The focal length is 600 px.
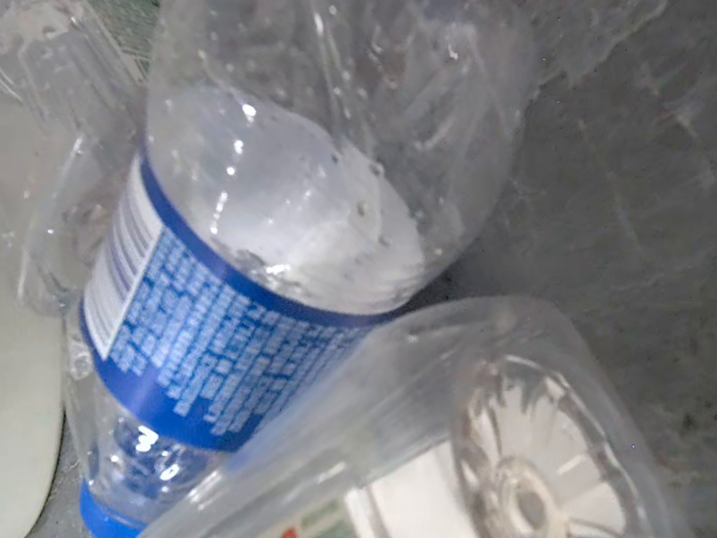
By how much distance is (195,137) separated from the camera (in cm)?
9.4

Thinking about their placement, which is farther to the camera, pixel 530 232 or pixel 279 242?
pixel 530 232

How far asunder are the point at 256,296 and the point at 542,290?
5.5 centimetres

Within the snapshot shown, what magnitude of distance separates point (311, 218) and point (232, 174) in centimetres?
1.3

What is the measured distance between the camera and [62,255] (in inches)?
5.47

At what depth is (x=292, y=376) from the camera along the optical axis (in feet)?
0.350

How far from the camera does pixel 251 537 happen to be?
0.084 metres

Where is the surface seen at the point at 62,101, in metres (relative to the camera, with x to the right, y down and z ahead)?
(-0.060, -0.032, 0.132)

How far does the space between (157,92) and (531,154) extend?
0.222ft

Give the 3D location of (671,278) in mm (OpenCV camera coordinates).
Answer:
(54, 2, 98)

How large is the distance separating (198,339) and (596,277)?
71 mm

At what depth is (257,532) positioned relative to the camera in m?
0.083

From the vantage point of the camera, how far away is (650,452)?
0.101m

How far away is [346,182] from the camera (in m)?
0.086

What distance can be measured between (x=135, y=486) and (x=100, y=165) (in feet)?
0.203

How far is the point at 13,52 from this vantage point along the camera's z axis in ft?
0.477

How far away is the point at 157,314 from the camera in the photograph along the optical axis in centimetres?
10.6

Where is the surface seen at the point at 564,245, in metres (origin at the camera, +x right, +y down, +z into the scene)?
(0.040, -0.004, 0.112)

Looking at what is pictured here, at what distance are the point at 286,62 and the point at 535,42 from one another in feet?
0.184
